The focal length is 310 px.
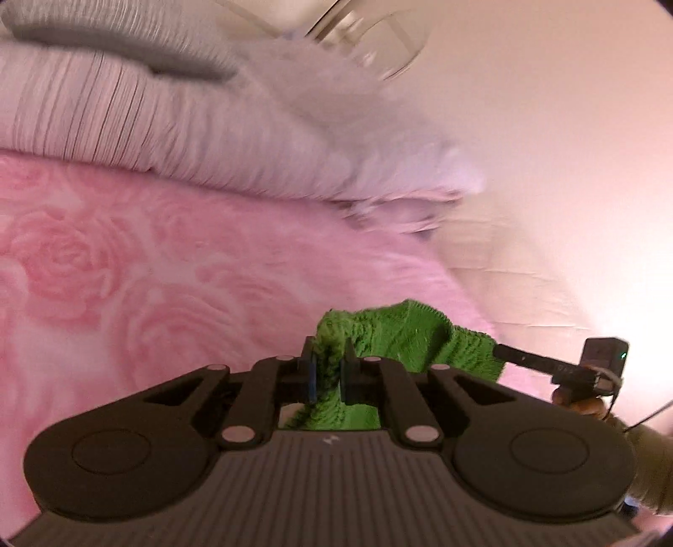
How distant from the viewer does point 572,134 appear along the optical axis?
0.757m

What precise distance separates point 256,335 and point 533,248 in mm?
890

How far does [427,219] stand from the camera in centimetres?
89.0

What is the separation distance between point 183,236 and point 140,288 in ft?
0.280

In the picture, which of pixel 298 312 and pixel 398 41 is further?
pixel 398 41

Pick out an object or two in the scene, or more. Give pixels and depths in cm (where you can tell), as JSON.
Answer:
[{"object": "pink rose-patterned bed", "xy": [126, 274], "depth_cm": 21.4}, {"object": "green knitted garment", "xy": [404, 337]}]

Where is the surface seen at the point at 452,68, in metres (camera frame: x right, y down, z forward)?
(0.497, -0.815, 1.017)

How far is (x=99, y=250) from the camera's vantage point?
20.4 cm

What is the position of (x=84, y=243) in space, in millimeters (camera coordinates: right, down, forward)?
(-202, -19, 195)

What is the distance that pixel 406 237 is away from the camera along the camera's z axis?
81.6cm

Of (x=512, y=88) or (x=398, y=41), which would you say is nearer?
(x=512, y=88)

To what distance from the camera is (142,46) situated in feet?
0.790

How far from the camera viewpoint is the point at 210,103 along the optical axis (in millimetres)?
309

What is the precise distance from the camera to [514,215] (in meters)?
0.886

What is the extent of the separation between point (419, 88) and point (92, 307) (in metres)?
1.323

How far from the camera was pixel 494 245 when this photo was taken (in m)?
0.859

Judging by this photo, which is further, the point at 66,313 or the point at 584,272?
the point at 584,272

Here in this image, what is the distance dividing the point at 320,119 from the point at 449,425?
50.5 cm
